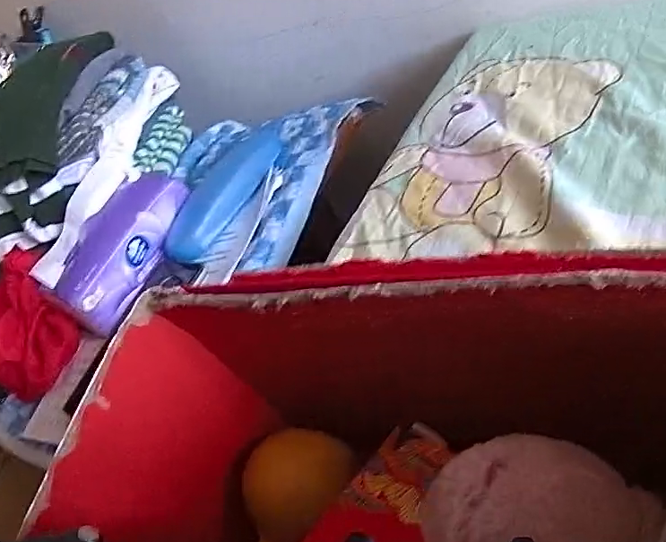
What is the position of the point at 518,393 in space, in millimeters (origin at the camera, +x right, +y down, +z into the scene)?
(60, 39, 209)

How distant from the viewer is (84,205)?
24.42 inches

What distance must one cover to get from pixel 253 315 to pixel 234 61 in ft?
2.03

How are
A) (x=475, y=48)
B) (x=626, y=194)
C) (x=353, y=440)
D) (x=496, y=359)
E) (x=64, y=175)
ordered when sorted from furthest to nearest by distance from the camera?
1. (x=64, y=175)
2. (x=475, y=48)
3. (x=626, y=194)
4. (x=353, y=440)
5. (x=496, y=359)

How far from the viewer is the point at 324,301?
220mm

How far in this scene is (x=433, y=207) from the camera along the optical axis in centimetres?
43.9

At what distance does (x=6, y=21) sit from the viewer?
0.91 meters

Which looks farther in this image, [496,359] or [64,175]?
[64,175]

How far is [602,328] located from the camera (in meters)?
0.17

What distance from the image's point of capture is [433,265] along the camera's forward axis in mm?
194

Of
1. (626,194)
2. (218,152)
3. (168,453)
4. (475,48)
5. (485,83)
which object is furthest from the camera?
(218,152)

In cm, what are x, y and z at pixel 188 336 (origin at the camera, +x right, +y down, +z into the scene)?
(-6.4, 2.7, 29.3)

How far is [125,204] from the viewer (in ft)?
2.00

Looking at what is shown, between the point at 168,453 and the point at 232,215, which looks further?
the point at 232,215

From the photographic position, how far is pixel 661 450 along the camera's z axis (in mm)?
188

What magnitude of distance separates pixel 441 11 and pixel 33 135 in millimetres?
424

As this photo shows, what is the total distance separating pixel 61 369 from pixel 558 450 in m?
0.54

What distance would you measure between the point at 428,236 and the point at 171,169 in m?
0.41

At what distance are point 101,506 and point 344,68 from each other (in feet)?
1.92

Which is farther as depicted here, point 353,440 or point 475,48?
point 475,48

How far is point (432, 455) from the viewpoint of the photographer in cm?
25.1

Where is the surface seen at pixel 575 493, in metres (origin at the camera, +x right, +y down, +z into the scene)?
(0.062, 0.056, 0.157)

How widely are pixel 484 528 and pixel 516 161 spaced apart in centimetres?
31.2
